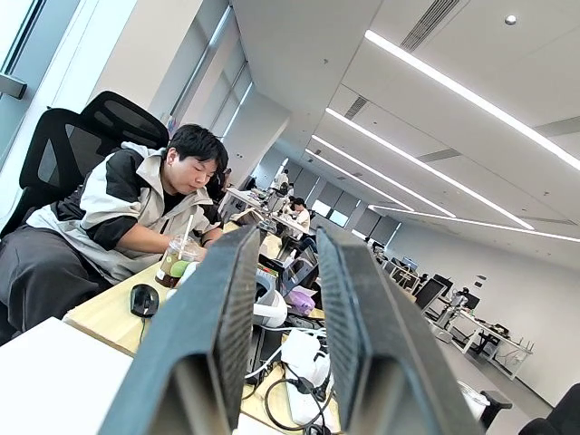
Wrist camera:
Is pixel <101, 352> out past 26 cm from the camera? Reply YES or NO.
YES.
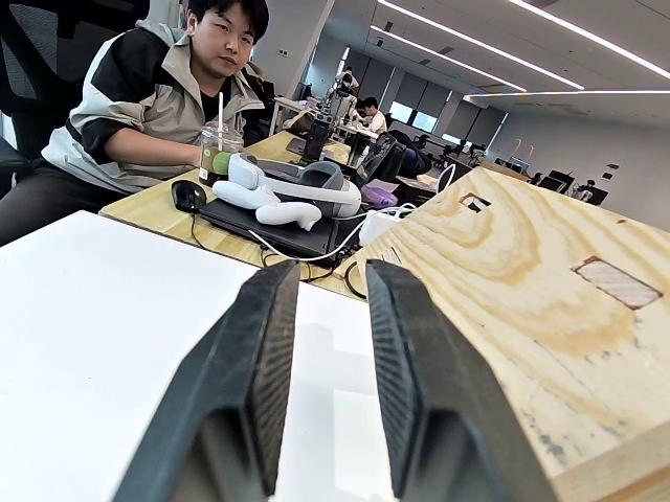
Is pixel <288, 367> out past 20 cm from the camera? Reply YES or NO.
NO.
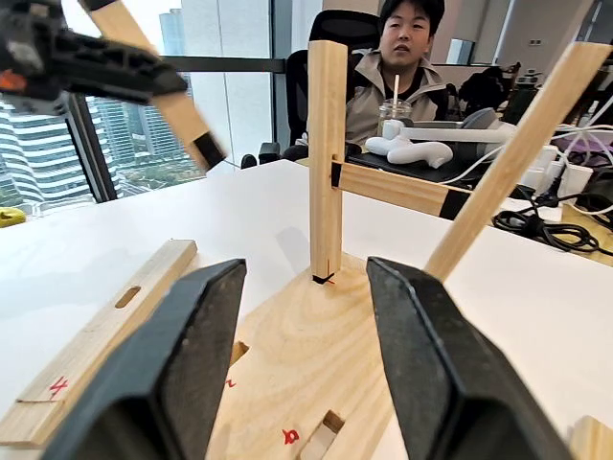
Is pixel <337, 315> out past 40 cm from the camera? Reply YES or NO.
NO.
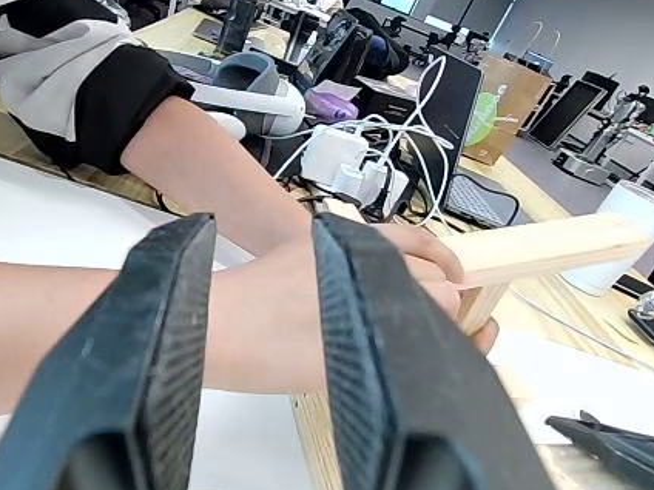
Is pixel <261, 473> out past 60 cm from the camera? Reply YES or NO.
NO.
